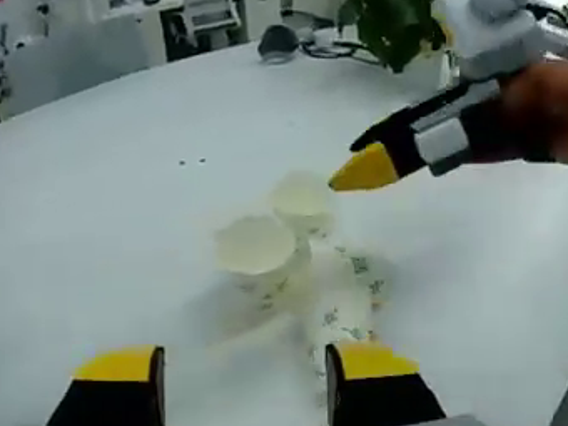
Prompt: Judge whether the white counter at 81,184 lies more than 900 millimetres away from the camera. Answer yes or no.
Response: no

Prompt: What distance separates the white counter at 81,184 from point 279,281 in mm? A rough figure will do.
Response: 402 millimetres

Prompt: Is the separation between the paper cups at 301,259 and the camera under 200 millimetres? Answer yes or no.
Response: no

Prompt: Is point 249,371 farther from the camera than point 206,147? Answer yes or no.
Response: no

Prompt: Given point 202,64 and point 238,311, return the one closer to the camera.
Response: point 238,311

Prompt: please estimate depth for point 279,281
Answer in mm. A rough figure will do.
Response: 306 millimetres

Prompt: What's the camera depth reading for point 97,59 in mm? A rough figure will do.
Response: 861 millimetres

